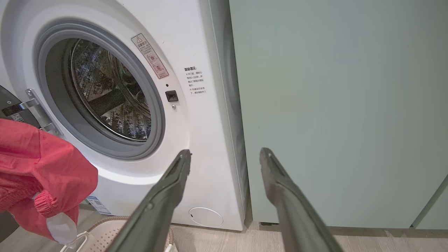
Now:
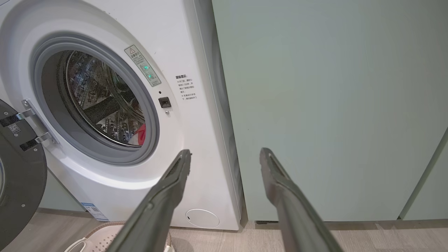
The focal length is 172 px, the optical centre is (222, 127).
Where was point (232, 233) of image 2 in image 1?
[235, 233]
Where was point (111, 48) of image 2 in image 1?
[117, 36]
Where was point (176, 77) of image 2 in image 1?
[185, 69]
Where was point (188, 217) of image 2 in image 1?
[191, 215]
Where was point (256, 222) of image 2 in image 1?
[260, 223]
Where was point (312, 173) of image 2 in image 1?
[324, 177]
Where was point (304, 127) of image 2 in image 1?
[320, 127]
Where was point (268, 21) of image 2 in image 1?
[288, 10]
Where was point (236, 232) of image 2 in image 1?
[240, 232]
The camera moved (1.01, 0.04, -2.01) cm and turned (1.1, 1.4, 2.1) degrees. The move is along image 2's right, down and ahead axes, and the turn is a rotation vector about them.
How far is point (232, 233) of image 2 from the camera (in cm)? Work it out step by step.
Same point in image 1: (235, 233)
Lens distortion: small
Corrected for the turn = (235, 233) rotated by (-1.1, -1.4, -2.1) degrees = (235, 237)
Shift in y = 237 - 233 = 4 px, too small to triangulate
Depth by eye ~ 58.1 cm
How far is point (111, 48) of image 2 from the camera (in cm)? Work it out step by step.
Same point in image 1: (117, 36)
Lens distortion: small
Corrected for the turn = (117, 36) rotated by (-1.1, -1.4, -2.1) degrees = (109, 43)
Shift in y = 43 - 48 = -5 px, too small to triangulate
Depth by eye ~ 31.7 cm
